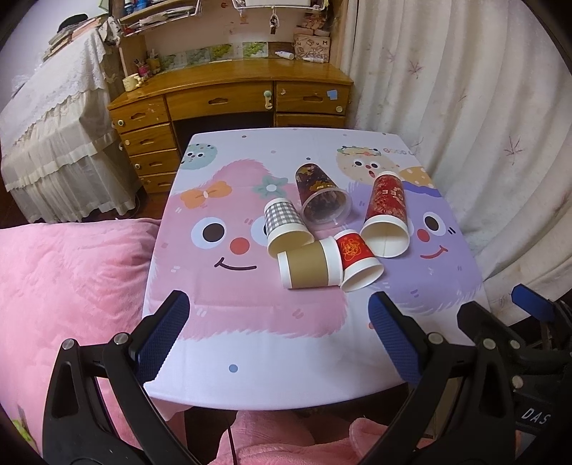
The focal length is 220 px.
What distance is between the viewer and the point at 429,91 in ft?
1.461

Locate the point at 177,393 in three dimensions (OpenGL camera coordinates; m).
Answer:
(-0.152, -0.248, -0.228)

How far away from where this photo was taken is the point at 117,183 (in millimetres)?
1025

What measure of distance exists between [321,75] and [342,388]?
43.14 inches

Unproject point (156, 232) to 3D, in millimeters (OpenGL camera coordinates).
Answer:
(-372, -20, -587)

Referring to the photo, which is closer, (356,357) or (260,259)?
(356,357)

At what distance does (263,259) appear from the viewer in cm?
36.6

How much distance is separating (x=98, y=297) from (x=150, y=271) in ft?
0.928

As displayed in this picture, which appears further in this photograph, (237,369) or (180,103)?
(180,103)

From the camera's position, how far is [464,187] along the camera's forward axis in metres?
0.386

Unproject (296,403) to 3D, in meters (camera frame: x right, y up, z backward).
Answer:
(0.022, -0.247, -0.232)

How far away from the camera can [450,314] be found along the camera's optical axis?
0.295 m

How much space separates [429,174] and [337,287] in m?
0.486

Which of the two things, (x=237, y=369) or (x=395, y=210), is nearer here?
(x=237, y=369)

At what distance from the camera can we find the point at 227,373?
0.256 metres

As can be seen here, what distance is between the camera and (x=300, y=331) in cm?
29.8

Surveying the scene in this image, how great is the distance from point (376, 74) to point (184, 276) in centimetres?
91.1

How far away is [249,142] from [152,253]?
41.8cm

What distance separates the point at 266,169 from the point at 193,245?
24.4 centimetres

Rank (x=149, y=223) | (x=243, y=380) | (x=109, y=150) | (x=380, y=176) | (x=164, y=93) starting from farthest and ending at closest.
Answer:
1. (x=109, y=150)
2. (x=164, y=93)
3. (x=149, y=223)
4. (x=380, y=176)
5. (x=243, y=380)

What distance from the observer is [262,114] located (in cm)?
93.8

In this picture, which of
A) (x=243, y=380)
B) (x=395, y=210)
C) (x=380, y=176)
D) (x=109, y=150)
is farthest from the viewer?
(x=109, y=150)

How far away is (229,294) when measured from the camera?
1.080 feet
